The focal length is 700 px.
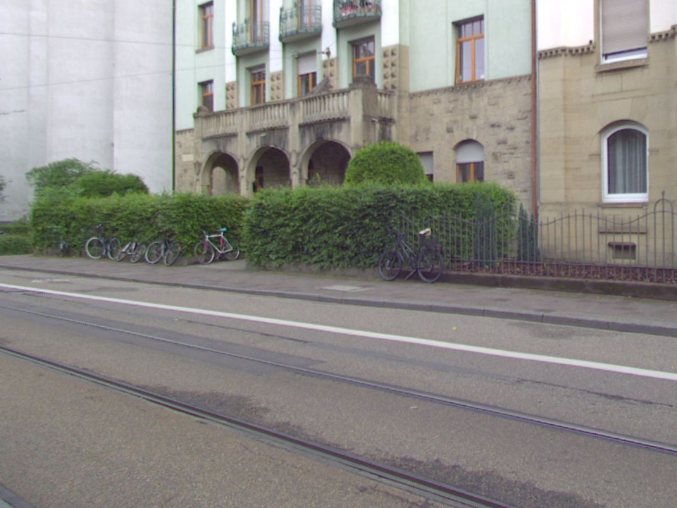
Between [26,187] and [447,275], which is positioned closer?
[447,275]

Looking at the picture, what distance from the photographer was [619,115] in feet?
56.6

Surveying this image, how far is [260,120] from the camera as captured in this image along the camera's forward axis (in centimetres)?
2526

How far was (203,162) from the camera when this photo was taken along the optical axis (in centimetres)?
2843

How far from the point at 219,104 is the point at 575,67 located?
57.1 ft

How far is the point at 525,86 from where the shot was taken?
19.3 metres

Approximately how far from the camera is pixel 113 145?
4456cm

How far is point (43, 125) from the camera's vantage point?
4992 cm

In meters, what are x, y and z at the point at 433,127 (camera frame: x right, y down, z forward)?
(3.03, -3.90, 21.94)

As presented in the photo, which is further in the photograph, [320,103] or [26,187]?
[26,187]

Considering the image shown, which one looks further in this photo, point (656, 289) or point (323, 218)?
point (323, 218)

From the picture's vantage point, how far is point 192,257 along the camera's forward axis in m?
21.7

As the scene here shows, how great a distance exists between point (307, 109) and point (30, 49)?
33413 millimetres

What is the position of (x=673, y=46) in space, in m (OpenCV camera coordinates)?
(8.20, -4.93, 16.04)

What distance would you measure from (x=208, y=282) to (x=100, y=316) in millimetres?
5384

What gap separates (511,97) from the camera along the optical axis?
19661 mm

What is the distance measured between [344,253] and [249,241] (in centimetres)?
713

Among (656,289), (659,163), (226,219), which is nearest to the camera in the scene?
(656,289)

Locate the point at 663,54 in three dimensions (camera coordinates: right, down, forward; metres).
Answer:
(8.07, -4.81, 16.27)

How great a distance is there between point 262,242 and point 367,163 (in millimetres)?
3555

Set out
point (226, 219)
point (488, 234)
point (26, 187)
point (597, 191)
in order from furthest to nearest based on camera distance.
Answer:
point (26, 187) → point (226, 219) → point (597, 191) → point (488, 234)

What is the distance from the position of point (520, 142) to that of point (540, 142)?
0.84 m

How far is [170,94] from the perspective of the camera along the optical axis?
3962 centimetres
